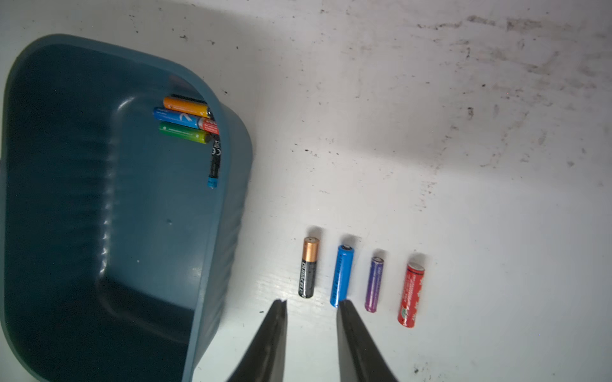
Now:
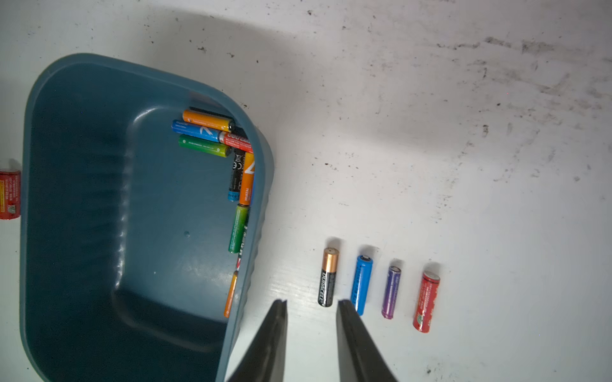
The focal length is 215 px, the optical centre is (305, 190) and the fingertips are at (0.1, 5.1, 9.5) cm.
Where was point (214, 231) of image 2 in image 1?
[195, 219]
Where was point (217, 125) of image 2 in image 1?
[196, 111]
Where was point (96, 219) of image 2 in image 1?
[79, 205]
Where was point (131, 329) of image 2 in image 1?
[114, 319]
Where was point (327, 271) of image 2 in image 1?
[307, 260]
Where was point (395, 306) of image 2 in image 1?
[378, 299]
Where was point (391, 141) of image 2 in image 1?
[372, 126]
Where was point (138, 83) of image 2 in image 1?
[118, 66]
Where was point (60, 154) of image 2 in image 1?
[39, 136]
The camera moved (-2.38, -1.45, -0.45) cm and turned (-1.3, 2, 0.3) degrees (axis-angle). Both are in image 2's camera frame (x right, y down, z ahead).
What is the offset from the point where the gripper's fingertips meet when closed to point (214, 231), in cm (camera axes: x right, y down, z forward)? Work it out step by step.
Same point in image 1: (195, 219)
Lens distortion: small
With the camera's turn undone = (195, 219) rotated by (1.3, -2, -0.3) degrees = (186, 215)
Disparity in x = 186 - 214 = -28 px
Pixels from centre = 186 - 305 = -119 px
Depth = (focal length · move right - pixels from centre · move ahead) / disparity = (215 · (-2.38) - (-119) · (-0.45)) / (-28) = (-511.7 - 53.55) / (-28) = -565.25 / (-28) = 20.2 cm
Right of the camera ≈ -8.6 cm
Down from the camera ≈ 3.6 cm
From the fingertips = (right, down, depth) - fingertips = (-8.6, 3.6, 20.2) - (0.1, 5.1, 9.5) = (-8.7, -1.5, 10.7) cm
If I closed now, would that point be between the fingertips? no
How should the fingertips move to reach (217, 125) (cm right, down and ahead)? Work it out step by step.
Same point in image 1: (196, 111)
Lens distortion: small
With the camera's turn undone = (196, 111) rotated by (1.3, -2, -0.3) degrees = (185, 104)
Disparity in x = 185 - 217 = -32 px
Pixels from centre = 185 - 305 = -120 px
Depth = (focal length · move right - pixels from centre · move ahead) / disparity = (215 · (-2.38) - (-120) · (-0.45)) / (-32) = (-511.7 - 54) / (-32) = -565.7 / (-32) = 17.7 cm
Right of the camera ≈ -7.2 cm
Down from the camera ≈ -5.0 cm
From the fingertips = (right, down, depth) - fingertips = (-7.2, -5.0, 17.7) - (0.1, 5.1, 9.5) = (-7.3, -10.1, 8.2) cm
If I closed now, would that point be between the fingertips? no
